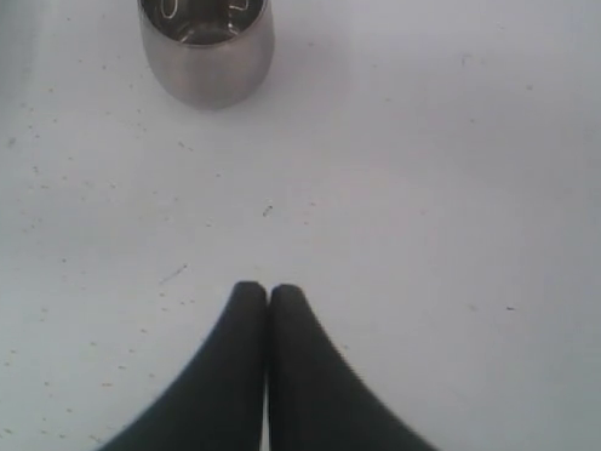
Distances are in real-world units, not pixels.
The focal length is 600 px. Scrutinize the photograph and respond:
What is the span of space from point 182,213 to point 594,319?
22.9 cm

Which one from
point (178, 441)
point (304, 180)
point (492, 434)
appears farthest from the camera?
point (304, 180)

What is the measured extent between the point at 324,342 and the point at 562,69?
13.66 inches

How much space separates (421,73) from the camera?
1.233ft

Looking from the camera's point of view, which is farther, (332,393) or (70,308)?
(70,308)

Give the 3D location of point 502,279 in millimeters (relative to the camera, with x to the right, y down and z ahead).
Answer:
(109, 29, 335)

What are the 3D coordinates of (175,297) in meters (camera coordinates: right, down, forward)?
(-0.068, 0.039, 0.325)

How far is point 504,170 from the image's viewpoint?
0.356m

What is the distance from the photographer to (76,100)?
14.20 inches

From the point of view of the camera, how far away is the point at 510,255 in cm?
34.0

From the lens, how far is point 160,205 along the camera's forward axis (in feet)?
1.119

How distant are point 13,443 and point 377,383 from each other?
183mm

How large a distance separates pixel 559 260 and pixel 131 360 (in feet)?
0.777

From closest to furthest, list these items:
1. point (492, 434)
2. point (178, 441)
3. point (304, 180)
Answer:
point (178, 441)
point (492, 434)
point (304, 180)

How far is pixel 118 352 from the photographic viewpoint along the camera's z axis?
315 mm

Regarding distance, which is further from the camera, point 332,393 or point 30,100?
point 30,100

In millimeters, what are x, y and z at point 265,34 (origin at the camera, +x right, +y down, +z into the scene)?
(-18, -103, 315)

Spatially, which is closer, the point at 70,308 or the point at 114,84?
the point at 70,308

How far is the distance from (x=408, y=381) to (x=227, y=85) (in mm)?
183

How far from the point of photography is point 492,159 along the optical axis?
0.358m

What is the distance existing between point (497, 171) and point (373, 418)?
0.995 ft

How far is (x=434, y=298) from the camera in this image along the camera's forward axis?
330mm

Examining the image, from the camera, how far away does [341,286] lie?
1.084ft
